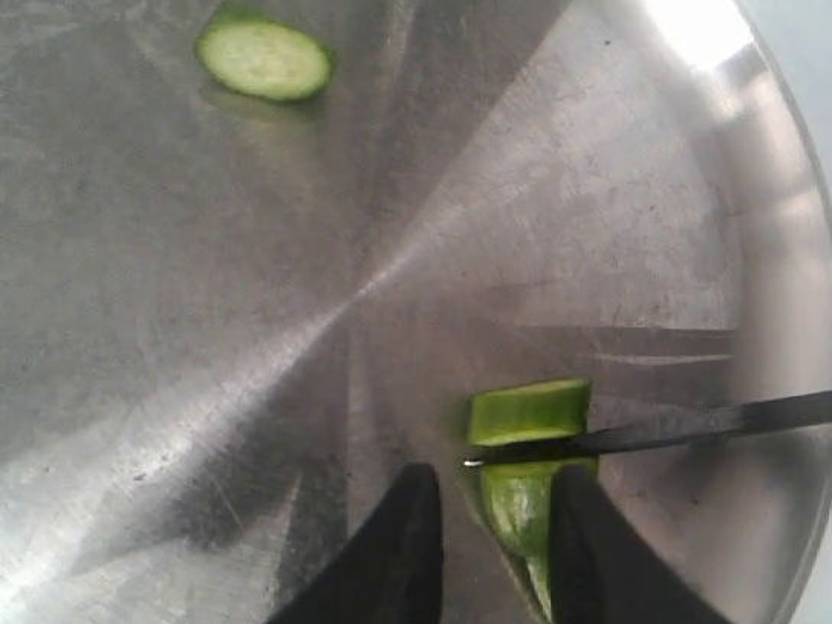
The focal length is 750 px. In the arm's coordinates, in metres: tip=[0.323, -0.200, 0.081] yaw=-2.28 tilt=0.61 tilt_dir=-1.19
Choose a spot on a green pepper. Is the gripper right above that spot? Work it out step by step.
Green pepper: pixel (528, 474)
Spot straight below the gripper: (424, 499)
Offset right in the picture ≈ 0.018 m
Offset up in the picture ≈ 0.006 m
Picture right, in the arm's axes = (cos(yaw), sin(yaw)) = (cos(-2.28), sin(-2.28)) = (-0.651, -0.759)
Picture up, in the arm's axes = (-sin(yaw), cos(yaw)) = (0.759, -0.651)
Move = offset right · picture right + offset up · picture up = 0.018 · (-0.651, -0.759) + 0.006 · (0.759, -0.651) = (-0.007, -0.018) m
Goal = tip + move = (0.323, -0.200) + (-0.007, -0.018) = (0.316, -0.218) m
Distance to move = √((-0.007)² + (-0.018)²) = 0.019 m
Lined up (within 0.02 m)? 0.019 < 0.02, so yes
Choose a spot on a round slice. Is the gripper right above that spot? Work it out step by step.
Round slice: pixel (262, 55)
Spot straight below the gripper: (424, 499)
Offset right in the picture ≈ -0.040 m
Offset up in the picture ≈ 0.092 m
Picture right, in the arm's axes = (cos(yaw), sin(yaw)) = (cos(-2.28), sin(-2.28)) = (-0.651, -0.759)
Picture up, in the arm's axes = (-sin(yaw), cos(yaw)) = (0.759, -0.651)
Move = offset right · picture right + offset up · picture up = -0.040 · (-0.651, -0.759) + 0.092 · (0.759, -0.651) = (0.096, -0.030) m
Goal = tip + move = (0.323, -0.200) + (0.096, -0.030) = (0.419, -0.230) m
Distance to move = √(0.096² + (-0.030)²) = 0.101 m
Lined up (within 0.02 m)? 0.101 ≥ 0.02, so no
